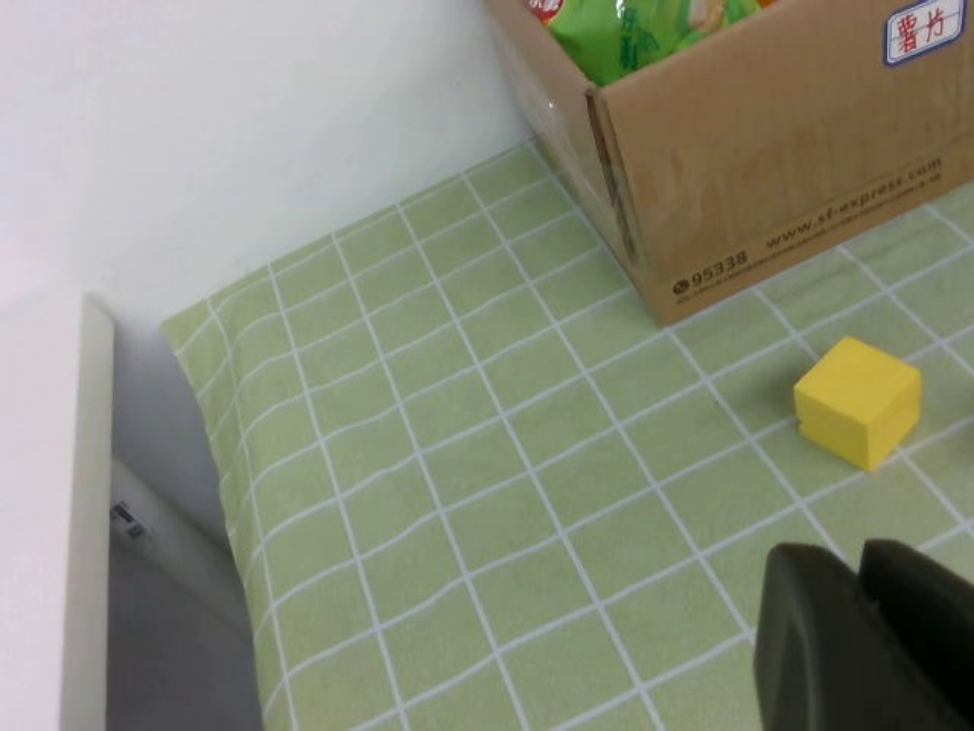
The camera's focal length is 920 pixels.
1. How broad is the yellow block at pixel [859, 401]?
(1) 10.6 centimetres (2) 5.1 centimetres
(2)
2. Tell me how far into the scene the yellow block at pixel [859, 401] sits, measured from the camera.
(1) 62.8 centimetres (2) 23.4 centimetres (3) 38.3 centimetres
(3)
